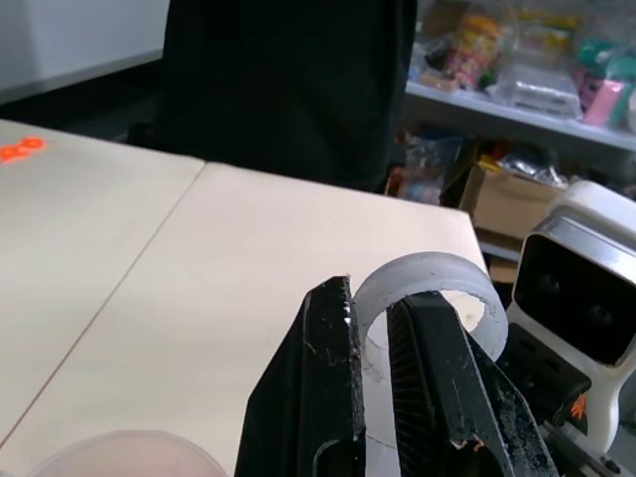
**Where along the depth axis is the white plunger near (445, 282), counting from the camera? Answer in inches. Roughly is fine. Digits only.**
3

**Where along the depth axis is the spot at pixel (94, 332), counting from the camera? Answer in inches. Roughly is fine. Digits only.**
16

**Where along the depth axis is the spot at pixel (36, 153), counting from the camera? Answer in inches. Roughly is fine. Digits only.**
25

**Where along the depth axis is the spot at pixel (558, 375), counting from the camera? Answer in inches. Roughly is fine. Digits only.**
6

**Where along the depth axis is the spot at pixel (118, 242), counting from the camera? Answer in inches. Roughly is fine. Digits only.**
20

**Where along the depth axis is the spot at pixel (595, 454), counting from the camera? Answer in inches. Roughly is fine. Digits only.**
6

